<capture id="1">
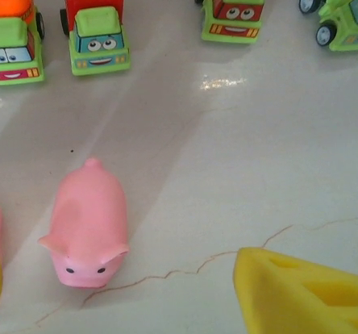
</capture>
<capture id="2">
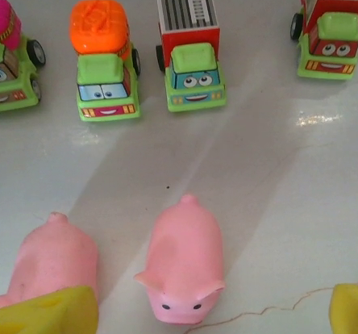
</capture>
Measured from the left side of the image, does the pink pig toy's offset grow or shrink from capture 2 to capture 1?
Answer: Shrink.
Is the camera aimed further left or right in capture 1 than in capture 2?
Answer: Right.
